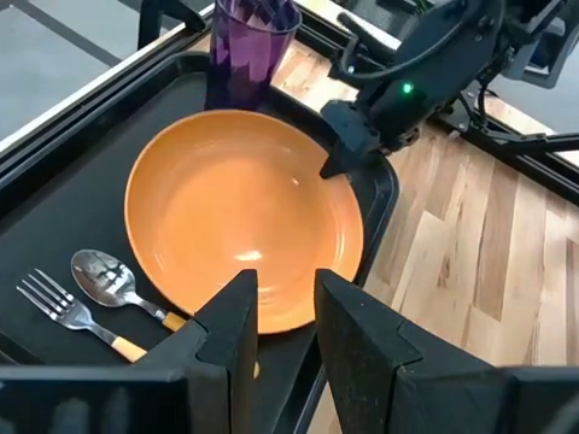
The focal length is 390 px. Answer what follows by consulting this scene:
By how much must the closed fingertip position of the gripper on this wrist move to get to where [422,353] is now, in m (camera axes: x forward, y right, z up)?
(-0.046, 0.021, -0.002)

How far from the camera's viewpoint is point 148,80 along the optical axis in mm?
489

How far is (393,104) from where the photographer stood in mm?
364

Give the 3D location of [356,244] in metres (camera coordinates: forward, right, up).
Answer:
(0.436, 0.072, -0.030)

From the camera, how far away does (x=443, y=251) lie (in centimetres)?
52.8

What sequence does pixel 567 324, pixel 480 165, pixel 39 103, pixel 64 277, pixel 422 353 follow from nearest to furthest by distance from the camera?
pixel 422 353 → pixel 64 277 → pixel 567 324 → pixel 480 165 → pixel 39 103

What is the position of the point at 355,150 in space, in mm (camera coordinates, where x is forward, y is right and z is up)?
(356, 58, 60)

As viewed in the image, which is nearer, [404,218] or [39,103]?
[404,218]

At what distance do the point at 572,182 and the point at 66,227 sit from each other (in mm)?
772

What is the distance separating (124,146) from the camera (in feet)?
1.449

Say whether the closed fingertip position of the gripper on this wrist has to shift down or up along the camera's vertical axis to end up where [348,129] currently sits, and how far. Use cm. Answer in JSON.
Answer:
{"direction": "up", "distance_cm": 9.9}

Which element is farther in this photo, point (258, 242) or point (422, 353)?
point (258, 242)

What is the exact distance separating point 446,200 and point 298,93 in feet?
0.892

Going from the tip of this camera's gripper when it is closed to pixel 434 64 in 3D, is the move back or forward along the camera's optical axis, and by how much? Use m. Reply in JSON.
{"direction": "forward", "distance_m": 0.214}

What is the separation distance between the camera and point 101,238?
1.223 ft

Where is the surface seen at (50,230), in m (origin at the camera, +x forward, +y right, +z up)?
(0.358, -0.232, -0.013)

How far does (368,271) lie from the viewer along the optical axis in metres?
0.447

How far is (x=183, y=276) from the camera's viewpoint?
1.218 ft

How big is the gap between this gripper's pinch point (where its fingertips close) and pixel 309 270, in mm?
317

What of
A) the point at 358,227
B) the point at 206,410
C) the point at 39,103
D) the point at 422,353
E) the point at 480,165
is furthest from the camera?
the point at 39,103

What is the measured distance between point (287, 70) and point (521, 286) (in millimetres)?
460

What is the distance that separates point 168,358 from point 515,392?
0.045 m

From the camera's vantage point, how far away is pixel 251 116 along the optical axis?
18.88 inches

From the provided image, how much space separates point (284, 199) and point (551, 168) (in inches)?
20.40

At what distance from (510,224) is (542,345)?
0.183m

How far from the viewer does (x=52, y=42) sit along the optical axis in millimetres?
1683

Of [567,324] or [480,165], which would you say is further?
[480,165]
